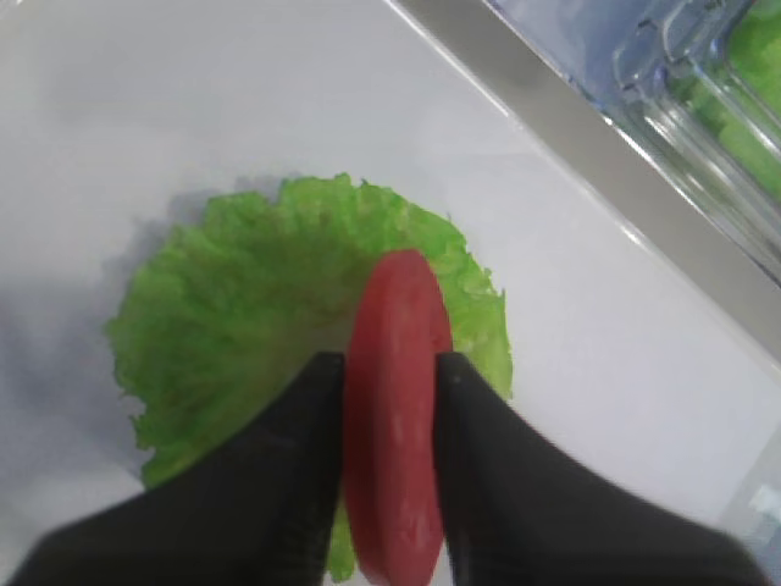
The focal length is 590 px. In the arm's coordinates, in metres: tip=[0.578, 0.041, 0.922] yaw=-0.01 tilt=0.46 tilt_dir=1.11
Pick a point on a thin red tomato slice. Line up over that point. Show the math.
Thin red tomato slice: at (403, 326)
Going straight down, the gripper lands at: (391, 396)
Gap right in the image ≈ 0.001 m
Gap up in the image ≈ 0.015 m
Image right, in the arm's axes = (cos(yaw), sin(yaw)) = (cos(-0.01), sin(-0.01)) = (1.000, -0.010)
Image up, in the arm's axes = (-sin(yaw), cos(yaw)) = (0.010, 1.000)
Move = gap right × image right + gap up × image up = 0.001 × (1.000, -0.010) + 0.015 × (0.010, 1.000) = (0.001, 0.015) m
Goal = tip + move = (0.578, 0.041) + (0.001, 0.015) = (0.579, 0.056) m
Distance to move = √(0.001² + 0.015²) = 0.015 m
Lined up before the move (within 0.02 m)? 0.015 < 0.02, so yes
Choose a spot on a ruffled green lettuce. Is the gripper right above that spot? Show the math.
Ruffled green lettuce: at (253, 289)
Going straight down, the gripper lands at: (391, 396)
Gap right in the image ≈ -0.029 m
Gap up in the image ≈ 0.022 m
Image right, in the arm's axes = (cos(yaw), sin(yaw)) = (cos(-0.01), sin(-0.01)) = (1.000, -0.010)
Image up, in the arm's axes = (-sin(yaw), cos(yaw)) = (0.010, 1.000)
Move = gap right × image right + gap up × image up = -0.029 × (1.000, -0.010) + 0.022 × (0.010, 1.000) = (-0.029, 0.022) m
Goal = tip + move = (0.578, 0.041) + (-0.029, 0.022) = (0.549, 0.063) m
Distance to move = √((-0.029)² + 0.022²) = 0.036 m
Lined up (within 0.02 m)? 0.036 ≥ 0.02, so no
